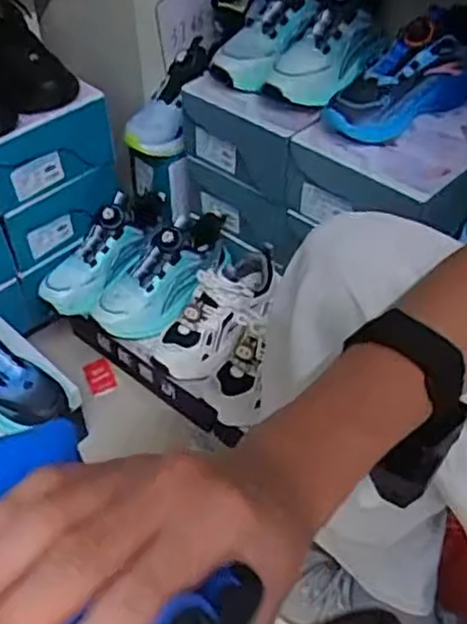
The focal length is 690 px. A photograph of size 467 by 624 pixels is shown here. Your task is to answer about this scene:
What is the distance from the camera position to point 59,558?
20.6cm

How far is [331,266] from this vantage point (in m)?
0.44

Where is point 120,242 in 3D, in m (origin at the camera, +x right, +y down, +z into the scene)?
(-0.177, -0.109, 1.068)

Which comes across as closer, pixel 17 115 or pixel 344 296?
pixel 344 296

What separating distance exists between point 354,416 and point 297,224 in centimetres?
68.4

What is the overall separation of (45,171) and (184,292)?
0.897 ft

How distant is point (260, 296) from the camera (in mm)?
984

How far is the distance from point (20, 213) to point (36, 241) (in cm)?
6.0

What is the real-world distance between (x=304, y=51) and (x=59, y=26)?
58.8 centimetres

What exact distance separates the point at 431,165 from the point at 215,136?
13.20 inches

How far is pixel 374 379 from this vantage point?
341 mm

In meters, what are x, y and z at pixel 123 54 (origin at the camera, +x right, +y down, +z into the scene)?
(-0.199, -0.464, 1.233)

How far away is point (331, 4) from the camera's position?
0.94 metres

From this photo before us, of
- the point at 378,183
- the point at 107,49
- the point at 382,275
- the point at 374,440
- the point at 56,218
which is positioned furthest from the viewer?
the point at 107,49

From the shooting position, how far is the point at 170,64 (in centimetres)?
116.6

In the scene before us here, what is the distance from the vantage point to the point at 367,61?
922 mm

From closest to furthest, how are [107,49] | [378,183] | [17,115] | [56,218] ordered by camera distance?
[378,183]
[17,115]
[56,218]
[107,49]

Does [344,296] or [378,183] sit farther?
[378,183]

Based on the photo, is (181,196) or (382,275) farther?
(181,196)

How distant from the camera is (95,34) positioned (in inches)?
49.02

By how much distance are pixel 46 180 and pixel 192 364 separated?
35.4 cm

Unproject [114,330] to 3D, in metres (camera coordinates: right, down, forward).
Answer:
(-0.179, 0.028, 1.031)

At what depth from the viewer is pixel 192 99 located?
1021 mm
